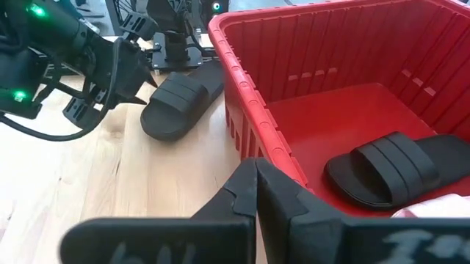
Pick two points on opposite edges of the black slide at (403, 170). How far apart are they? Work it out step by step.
Physical size ≈ 10.3 cm
Opposite edges: (388, 135), (415, 198)
Size in pixels = √((415 - 388)² + (198 - 135)²) = 69 px
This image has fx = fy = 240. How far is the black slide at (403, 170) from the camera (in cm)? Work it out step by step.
Distance = focal length × physical size / size in pixels = 240 × 10.3 / 69 = 35.8 cm
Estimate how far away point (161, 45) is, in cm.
63.9
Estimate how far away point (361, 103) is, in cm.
54.4
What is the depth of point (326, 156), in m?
0.448
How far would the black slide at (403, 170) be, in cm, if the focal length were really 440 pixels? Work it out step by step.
Distance = focal length × physical size / size in pixels = 440 × 10.3 / 69 = 65.7 cm
